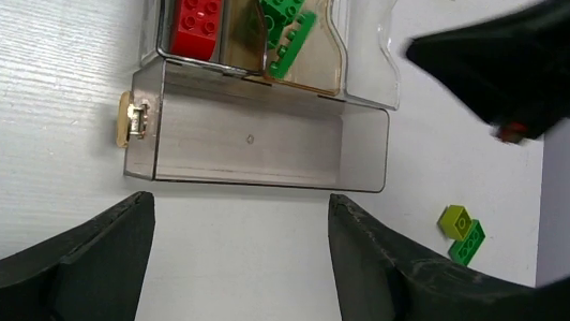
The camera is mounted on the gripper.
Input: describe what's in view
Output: Black gripper fingers are over a pale surface with a transparent plastic container, red and green toy bricks in its upper part, and a couple of small green pieces off to the right.
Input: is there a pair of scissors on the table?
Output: No, I don't see any scissors.
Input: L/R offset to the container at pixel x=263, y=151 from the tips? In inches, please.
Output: My estimate is 0.5 in right.
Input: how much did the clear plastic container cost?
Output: Can't tell from the photo.
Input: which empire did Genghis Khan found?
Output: The Mongol Empire
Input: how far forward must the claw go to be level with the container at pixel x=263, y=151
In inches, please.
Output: The container at pixel x=263, y=151 is 6.6 in ahead.
